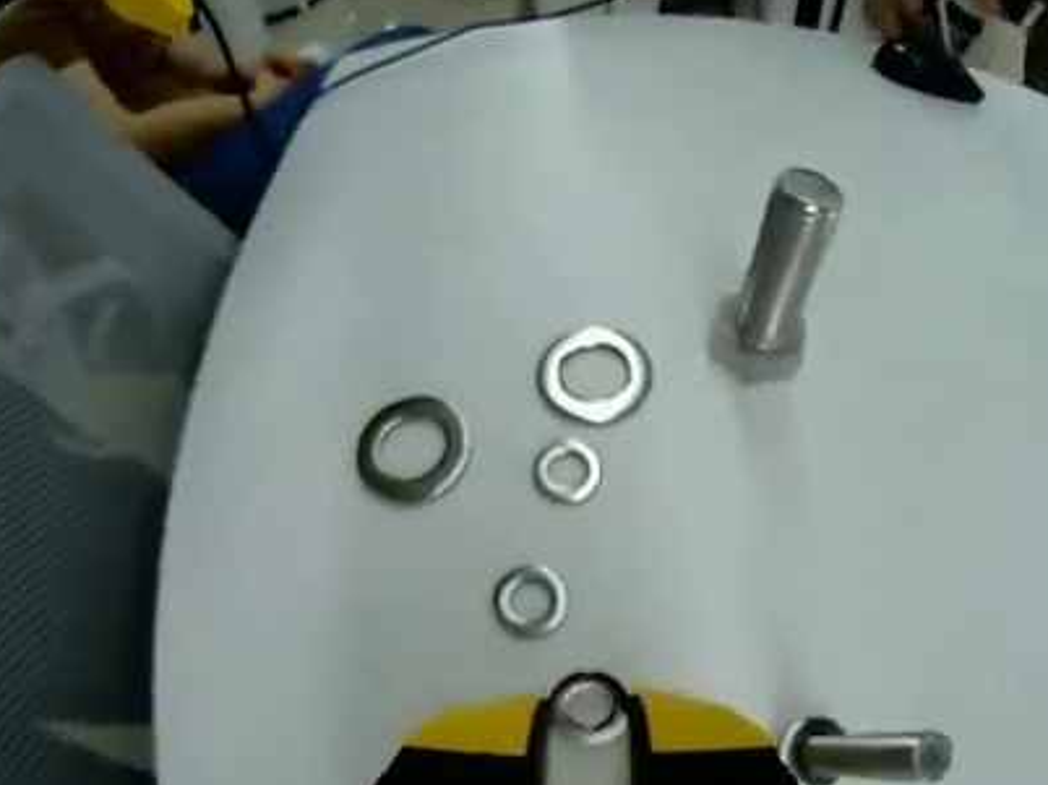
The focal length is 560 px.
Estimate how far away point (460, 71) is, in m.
0.30
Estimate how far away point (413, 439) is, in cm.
16.6
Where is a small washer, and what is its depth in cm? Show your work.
Location: (533, 575)
Opposite edges: (514, 568), (546, 634)
Size in the image = √((546 − 514)² + (634 − 568)²) = 73 px
Physical size ≈ 1.9 cm
Depth = focal length × physical size / size in the image = 560 × 1.9 / 73 = 14.6 cm
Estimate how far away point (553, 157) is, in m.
0.23
